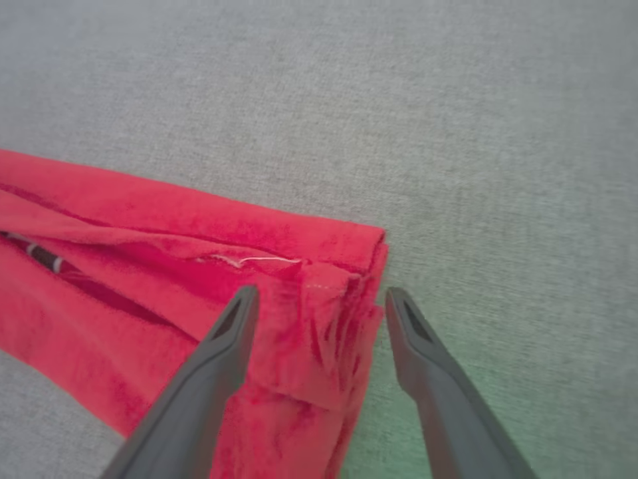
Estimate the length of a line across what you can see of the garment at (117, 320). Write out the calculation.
Physical size ~ 10.6 cm
Endpoints: (97, 417), (148, 179)
Size in the image = sqrt((148 - 97)**2 + (417 - 179)**2) = 243 px
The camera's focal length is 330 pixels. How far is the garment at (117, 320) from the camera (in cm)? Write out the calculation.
Distance from the camera = focal length * physical size / size in the image = 330 * 10.6 / 243 = 14.4 cm
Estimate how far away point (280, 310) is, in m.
0.13
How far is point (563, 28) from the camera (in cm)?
18.8
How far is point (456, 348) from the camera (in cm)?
12.8
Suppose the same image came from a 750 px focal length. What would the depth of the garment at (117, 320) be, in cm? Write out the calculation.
Distance from the camera = focal length * physical size / size in the image = 750 * 10.6 / 243 = 32.7 cm
